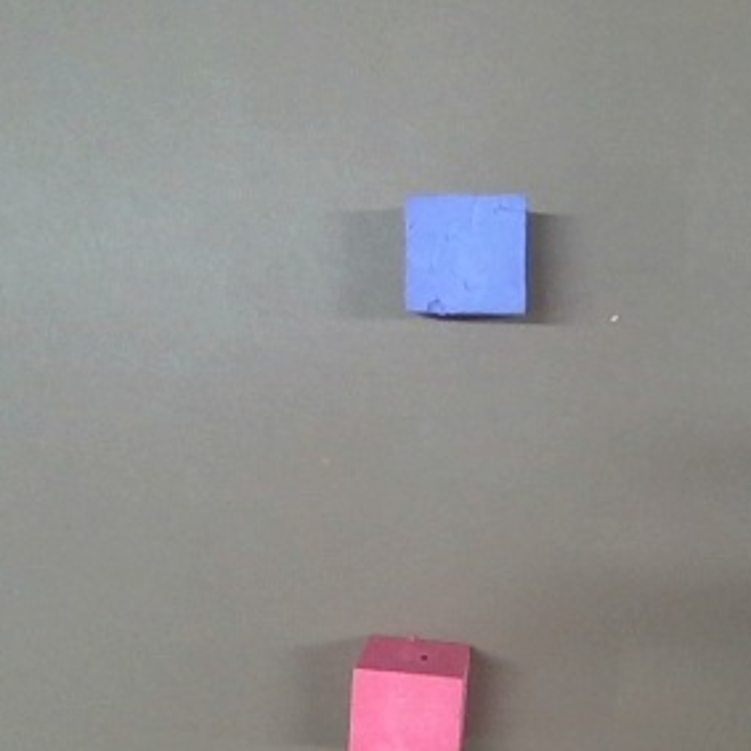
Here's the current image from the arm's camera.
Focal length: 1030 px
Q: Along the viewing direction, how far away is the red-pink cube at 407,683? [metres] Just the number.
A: 0.552
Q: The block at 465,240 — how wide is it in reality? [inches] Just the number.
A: 2.4
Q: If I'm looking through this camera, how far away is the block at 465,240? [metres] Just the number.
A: 0.521
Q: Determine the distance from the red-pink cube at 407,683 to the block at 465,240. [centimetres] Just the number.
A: 23.5
